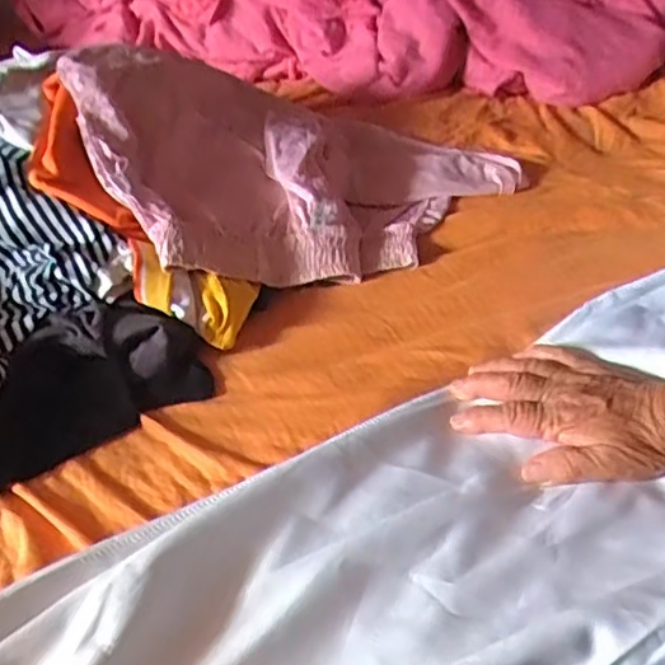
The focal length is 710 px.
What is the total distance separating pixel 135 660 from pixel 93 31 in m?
1.022

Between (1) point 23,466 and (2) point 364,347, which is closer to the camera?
(1) point 23,466

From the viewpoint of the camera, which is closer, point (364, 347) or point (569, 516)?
point (569, 516)

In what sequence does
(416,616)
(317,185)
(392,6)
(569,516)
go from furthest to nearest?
1. (392,6)
2. (317,185)
3. (569,516)
4. (416,616)

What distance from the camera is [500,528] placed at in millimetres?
418

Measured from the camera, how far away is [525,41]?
89.8cm

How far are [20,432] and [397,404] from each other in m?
0.261

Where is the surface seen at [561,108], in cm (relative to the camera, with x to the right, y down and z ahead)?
(28.4, -27.7, 87.2)

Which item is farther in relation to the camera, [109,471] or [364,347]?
[364,347]

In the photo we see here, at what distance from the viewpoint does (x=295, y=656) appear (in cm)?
36.1

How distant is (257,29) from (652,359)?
0.746m

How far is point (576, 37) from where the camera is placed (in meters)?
0.873

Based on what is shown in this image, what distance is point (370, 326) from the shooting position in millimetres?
575

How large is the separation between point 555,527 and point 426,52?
0.682m

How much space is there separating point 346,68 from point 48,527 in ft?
2.397

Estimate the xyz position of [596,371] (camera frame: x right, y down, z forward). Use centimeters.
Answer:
(18.4, 2.7, 48.9)

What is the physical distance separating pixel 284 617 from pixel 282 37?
85.8cm

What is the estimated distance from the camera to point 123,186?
603 millimetres

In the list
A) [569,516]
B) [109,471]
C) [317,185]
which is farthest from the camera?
[317,185]

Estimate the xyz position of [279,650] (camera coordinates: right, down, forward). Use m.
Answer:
(-0.027, 0.164, 0.364)

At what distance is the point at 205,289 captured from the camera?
565 millimetres

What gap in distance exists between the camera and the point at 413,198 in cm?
71.2

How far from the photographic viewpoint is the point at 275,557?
0.401 m
